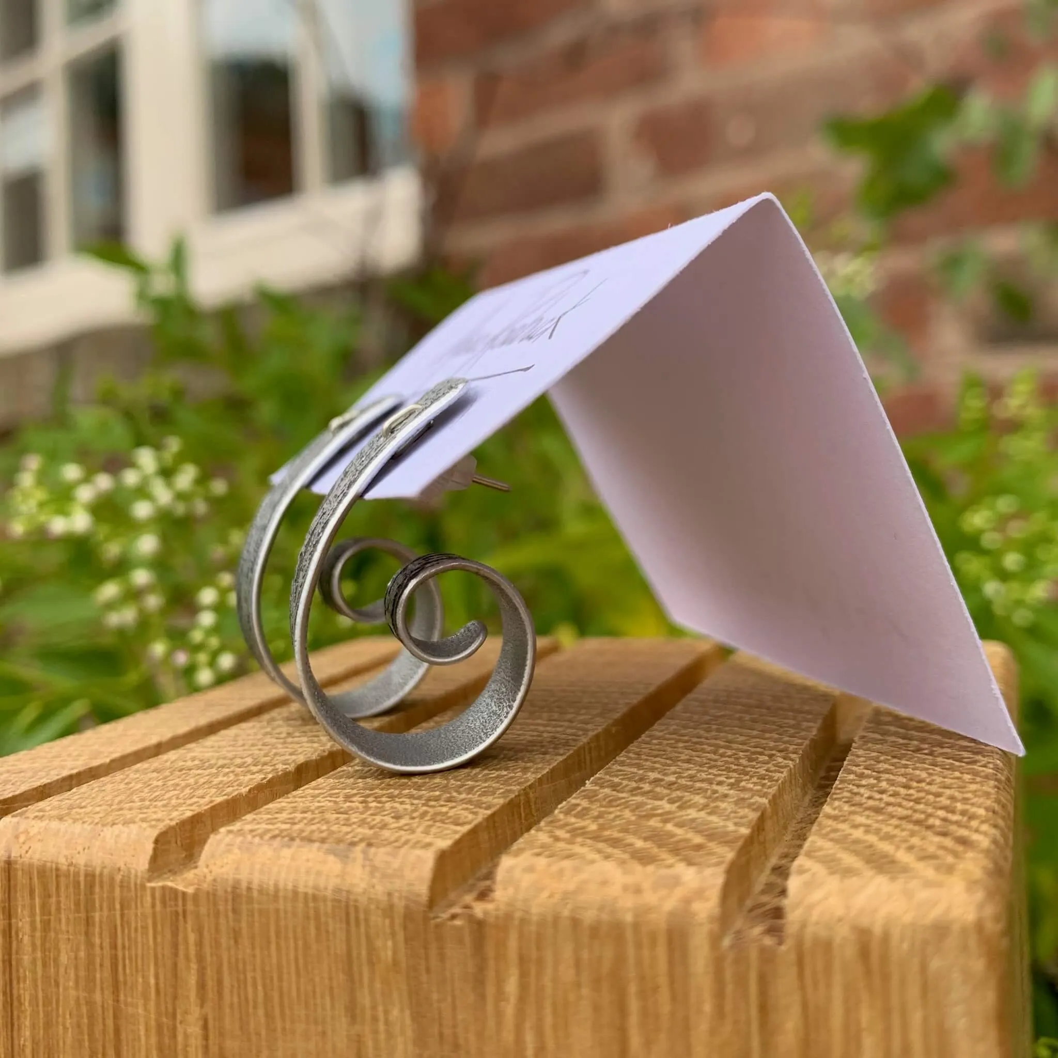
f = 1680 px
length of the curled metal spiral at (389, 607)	33mm
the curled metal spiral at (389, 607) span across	23mm
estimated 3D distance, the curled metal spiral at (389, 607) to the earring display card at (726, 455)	37mm
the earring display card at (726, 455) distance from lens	163mm
